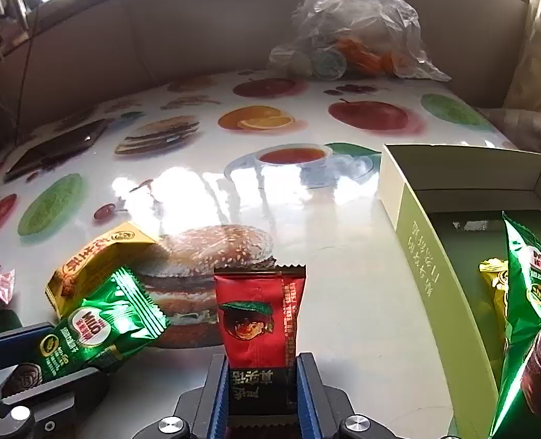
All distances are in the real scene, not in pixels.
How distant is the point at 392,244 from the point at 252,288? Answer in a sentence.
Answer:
My estimate is 90 mm.
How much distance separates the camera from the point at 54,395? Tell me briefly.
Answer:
Estimated at 89 mm.
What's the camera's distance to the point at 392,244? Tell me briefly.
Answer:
169 mm.
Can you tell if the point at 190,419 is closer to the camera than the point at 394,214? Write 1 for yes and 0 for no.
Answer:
1
